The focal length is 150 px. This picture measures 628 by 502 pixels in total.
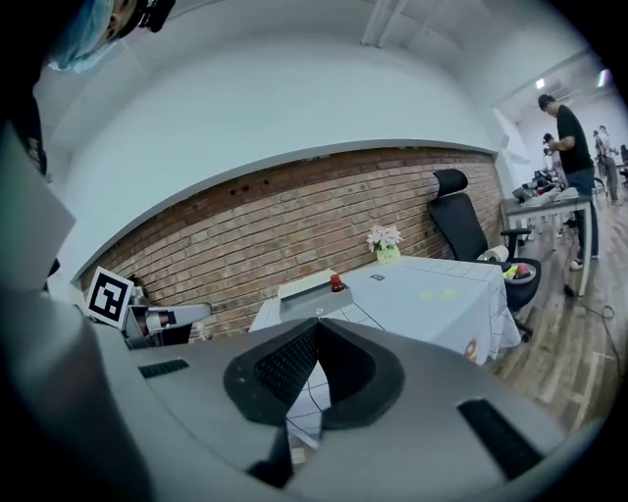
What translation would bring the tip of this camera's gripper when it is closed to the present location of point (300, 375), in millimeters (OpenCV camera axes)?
(-3, 31, -26)

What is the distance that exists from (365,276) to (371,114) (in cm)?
96.8

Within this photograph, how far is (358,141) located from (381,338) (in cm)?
91.2

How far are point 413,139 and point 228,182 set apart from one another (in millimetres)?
1200

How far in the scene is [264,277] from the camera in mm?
767

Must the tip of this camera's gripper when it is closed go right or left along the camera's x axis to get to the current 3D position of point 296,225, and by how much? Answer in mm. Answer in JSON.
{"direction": "left", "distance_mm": 97}

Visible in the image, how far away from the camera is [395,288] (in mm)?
454

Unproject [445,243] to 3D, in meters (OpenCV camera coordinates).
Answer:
(1.007, -0.035, 0.935)

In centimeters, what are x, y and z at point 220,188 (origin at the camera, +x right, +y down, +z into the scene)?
(-54.6, -33.9, 72.6)

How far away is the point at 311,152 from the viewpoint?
2.297ft

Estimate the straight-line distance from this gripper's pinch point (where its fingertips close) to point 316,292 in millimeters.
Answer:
489

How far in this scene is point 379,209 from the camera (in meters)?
0.851

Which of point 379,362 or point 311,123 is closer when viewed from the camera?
point 379,362

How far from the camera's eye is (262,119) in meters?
0.607

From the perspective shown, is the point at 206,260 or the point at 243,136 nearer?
the point at 243,136

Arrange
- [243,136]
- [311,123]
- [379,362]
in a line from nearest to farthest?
[379,362], [243,136], [311,123]

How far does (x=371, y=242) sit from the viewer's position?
2.448 ft

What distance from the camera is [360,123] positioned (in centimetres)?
68.8

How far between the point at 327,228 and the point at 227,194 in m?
0.598

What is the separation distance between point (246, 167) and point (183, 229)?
528 millimetres

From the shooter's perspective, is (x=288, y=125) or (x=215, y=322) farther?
(x=215, y=322)

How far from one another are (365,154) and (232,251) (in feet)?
3.277

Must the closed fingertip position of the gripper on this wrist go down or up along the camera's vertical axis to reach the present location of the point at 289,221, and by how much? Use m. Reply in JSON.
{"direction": "up", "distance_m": 0.199}

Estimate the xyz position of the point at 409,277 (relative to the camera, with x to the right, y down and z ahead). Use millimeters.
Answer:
(344, 110, 488)

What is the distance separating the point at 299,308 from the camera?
432mm

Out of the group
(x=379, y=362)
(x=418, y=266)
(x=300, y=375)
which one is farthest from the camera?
(x=418, y=266)

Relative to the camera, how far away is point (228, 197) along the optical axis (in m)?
0.734
